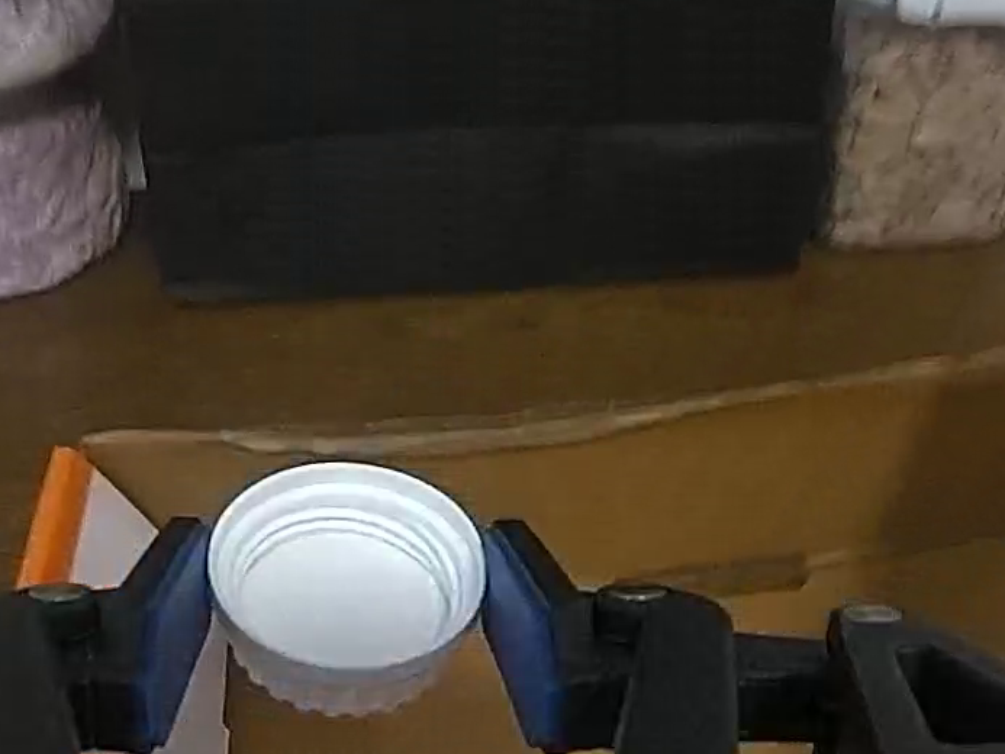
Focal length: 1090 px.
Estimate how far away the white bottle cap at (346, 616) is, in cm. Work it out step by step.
Real size ≈ 3.5 cm
Edge pixels: (346, 463), (346, 714)
Size in pixels = 714 − 463 = 251 px
Depth = focal length × real size / size in pixels = 1090 × 3.5 / 251 = 15.2 cm
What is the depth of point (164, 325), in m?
0.415
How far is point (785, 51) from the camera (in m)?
0.360
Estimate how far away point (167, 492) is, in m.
0.261
